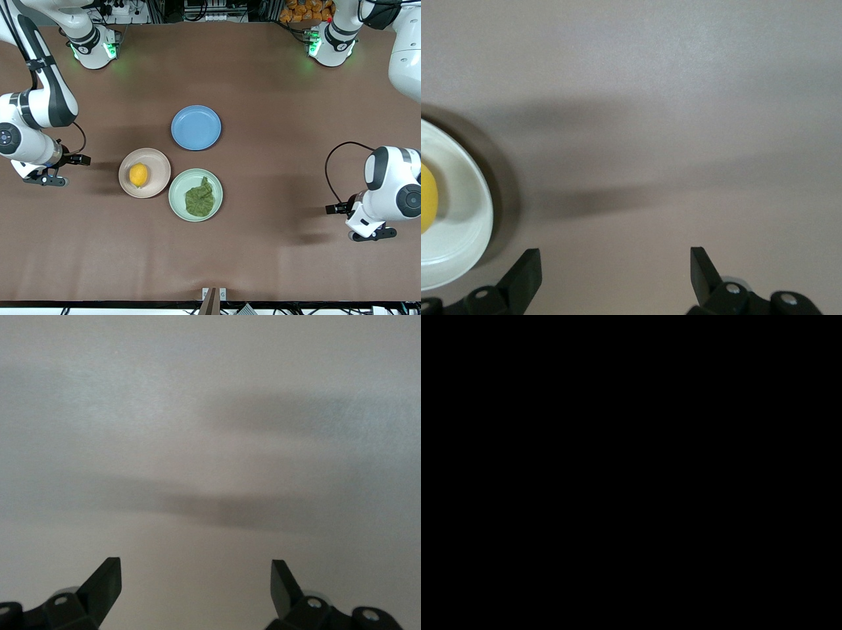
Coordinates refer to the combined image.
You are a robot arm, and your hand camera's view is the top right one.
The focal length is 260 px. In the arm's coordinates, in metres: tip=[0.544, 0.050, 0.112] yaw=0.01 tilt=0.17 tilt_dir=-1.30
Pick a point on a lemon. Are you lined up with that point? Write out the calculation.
Lemon: at (427, 197)
Where the gripper would land: (616, 183)
Gap right in the picture: about -0.175 m
Gap up in the picture: about 0.006 m (as if seen from straight overhead; perspective puts the point's pixel below the landing spot)
Picture right, in the arm's axes = (cos(yaw), sin(yaw)) = (cos(0.01), sin(0.01)) = (1.000, 0.010)
Picture up, in the arm's axes = (-sin(yaw), cos(yaw)) = (-0.010, 1.000)
Move = gap right * picture right + gap up * picture up = -0.175 * (1.000, 0.010) + 0.006 * (-0.010, 1.000) = (-0.175, 0.004) m
Target = tip + move = (0.544, 0.050) + (-0.175, 0.004) = (0.369, 0.054) m
Distance to move = sqrt((-0.175)^2 + 0.004^2) = 0.175 m
Lined up (within 0.02 m)? 0.175 >= 0.02, so no
